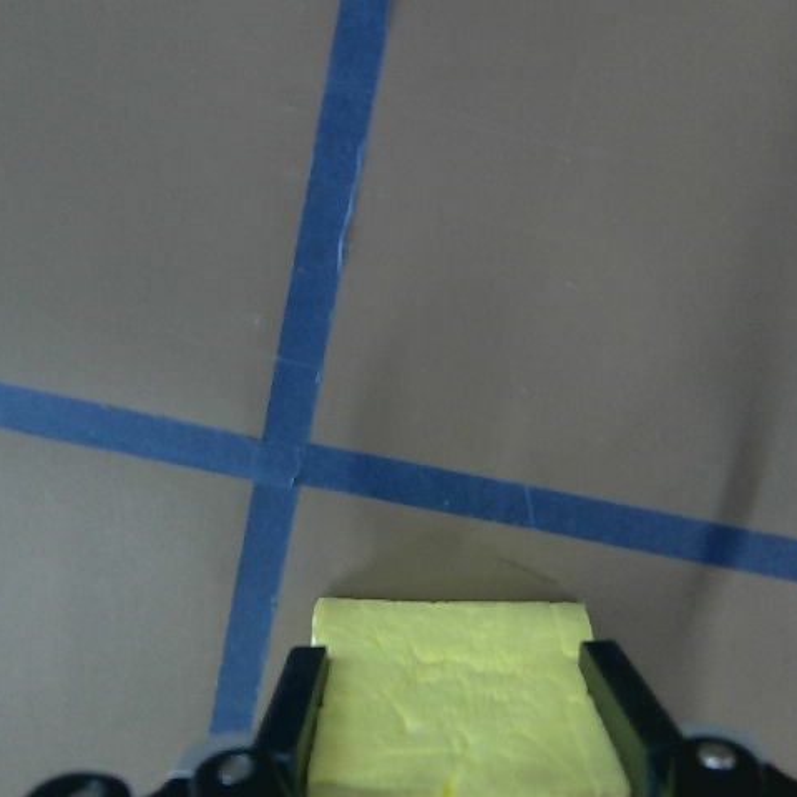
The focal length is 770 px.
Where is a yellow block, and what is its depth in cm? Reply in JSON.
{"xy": [454, 698], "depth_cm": 14.0}
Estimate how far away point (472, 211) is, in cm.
15.7
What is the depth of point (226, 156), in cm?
15.5
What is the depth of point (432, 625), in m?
0.165
